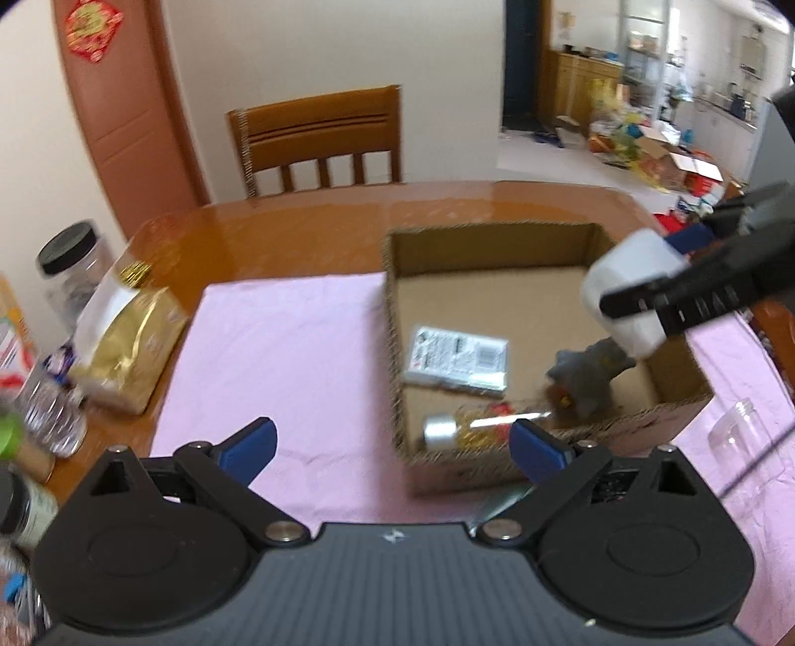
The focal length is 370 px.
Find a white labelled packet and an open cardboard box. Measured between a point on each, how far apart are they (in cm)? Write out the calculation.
White labelled packet: pixel (457, 358), depth ≈ 30.8 cm
Open cardboard box: pixel (497, 234), depth ≈ 38.2 cm
Gap across the image ≈ 14.2 cm
Depth gap = 38.2 - 30.8 = 7.4 cm
Straight-line distance = sqrt(gap across the image^2 + depth gap^2) = sqrt(14.2^2 + 7.4^2) = 16.0 cm
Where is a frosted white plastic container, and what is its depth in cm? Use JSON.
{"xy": [630, 258], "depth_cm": 19.5}
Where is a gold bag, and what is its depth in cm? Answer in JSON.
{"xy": [124, 343], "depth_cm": 30.5}
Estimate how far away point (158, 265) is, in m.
0.490
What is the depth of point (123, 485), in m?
0.073
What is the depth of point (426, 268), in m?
0.407
